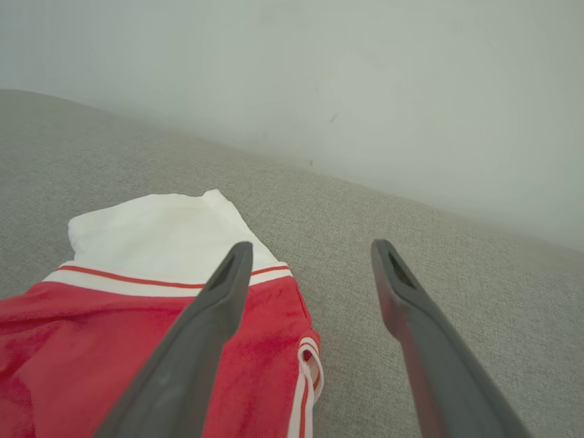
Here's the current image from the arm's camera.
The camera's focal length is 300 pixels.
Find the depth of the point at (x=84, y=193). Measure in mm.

293

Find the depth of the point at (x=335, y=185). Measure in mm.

327

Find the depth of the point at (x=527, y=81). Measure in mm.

335

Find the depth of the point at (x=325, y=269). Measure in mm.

229

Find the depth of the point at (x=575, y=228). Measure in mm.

394

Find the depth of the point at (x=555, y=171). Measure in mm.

369

